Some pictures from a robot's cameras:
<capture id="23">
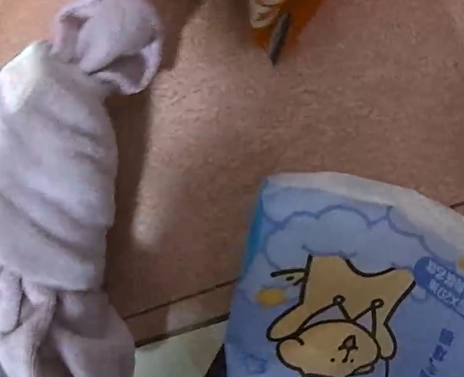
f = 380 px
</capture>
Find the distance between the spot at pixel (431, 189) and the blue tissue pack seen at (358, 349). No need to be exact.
They're about 46 mm apart.
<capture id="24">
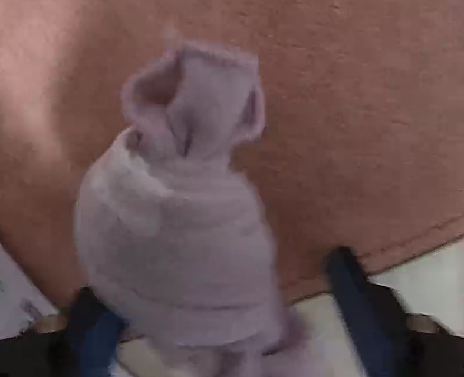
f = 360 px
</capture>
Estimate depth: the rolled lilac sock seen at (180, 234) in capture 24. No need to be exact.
The camera is 85 mm from the rolled lilac sock seen at (180, 234) in capture 24.
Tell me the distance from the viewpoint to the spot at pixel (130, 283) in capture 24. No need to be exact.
About 89 mm.
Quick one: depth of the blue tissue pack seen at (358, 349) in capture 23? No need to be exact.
Estimated at 76 mm.
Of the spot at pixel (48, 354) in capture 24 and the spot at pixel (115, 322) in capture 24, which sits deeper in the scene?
The spot at pixel (115, 322) in capture 24, by depth.
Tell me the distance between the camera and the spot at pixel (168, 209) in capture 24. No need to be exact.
The depth is 83 mm.
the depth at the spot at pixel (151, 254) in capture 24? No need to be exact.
It's about 87 mm away.
